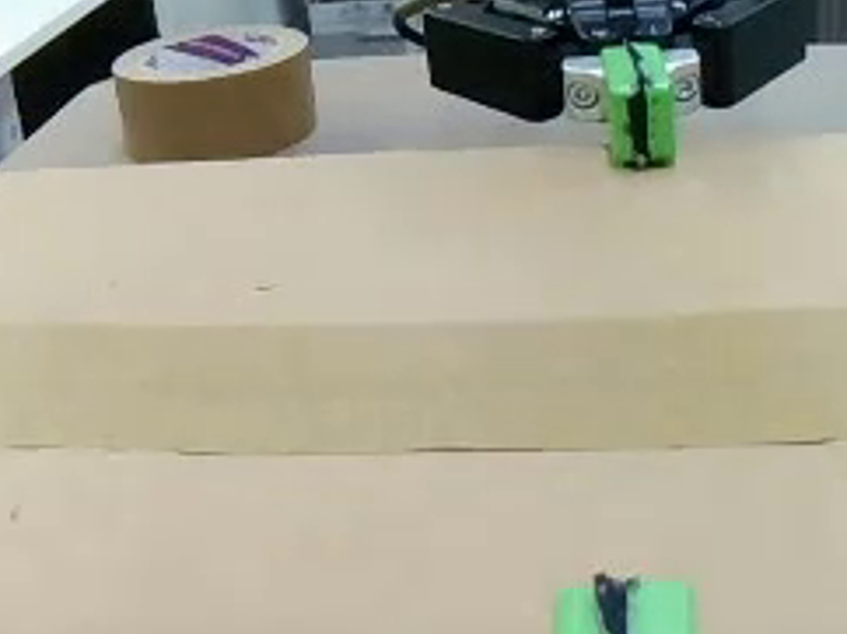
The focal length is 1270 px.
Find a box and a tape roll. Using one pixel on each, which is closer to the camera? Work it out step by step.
Box: at (166, 499), depth: about 20.9 cm
Tape roll: at (204, 96), depth: about 63.9 cm
Comparison: 20.9 < 63.9
Closer: box
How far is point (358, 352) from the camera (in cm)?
25.4
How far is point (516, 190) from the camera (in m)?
0.33
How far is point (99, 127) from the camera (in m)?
0.72
